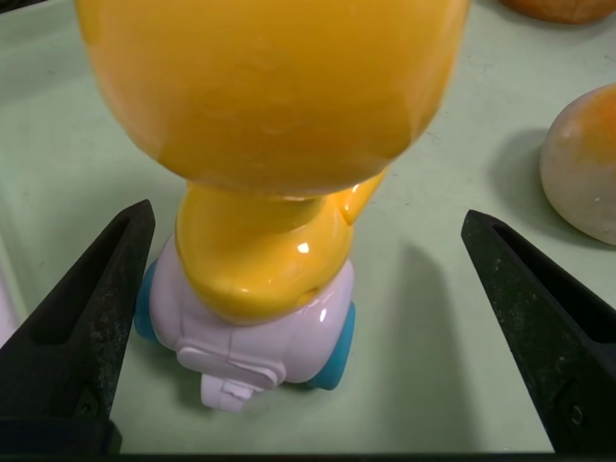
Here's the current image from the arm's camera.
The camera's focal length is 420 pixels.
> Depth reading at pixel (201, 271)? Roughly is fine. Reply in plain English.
Seen from the camera, pixel (201, 271) lies at a depth of 8 centimetres.
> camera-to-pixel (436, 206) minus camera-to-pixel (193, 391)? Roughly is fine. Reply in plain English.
From the viewpoint, pixel (436, 206) is farther than pixel (193, 391) by approximately 4 centimetres.
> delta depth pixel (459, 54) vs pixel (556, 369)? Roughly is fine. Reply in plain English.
Relative to the camera, pixel (459, 54) is deeper than pixel (556, 369) by 12 centimetres.
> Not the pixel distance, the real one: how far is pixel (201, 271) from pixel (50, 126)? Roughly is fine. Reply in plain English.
In the real scene, pixel (201, 271) and pixel (50, 126) are separated by 12 centimetres, point to point.
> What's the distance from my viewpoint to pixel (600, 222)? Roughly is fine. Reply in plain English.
The distance between the camera and pixel (600, 222) comes out to 14 centimetres.
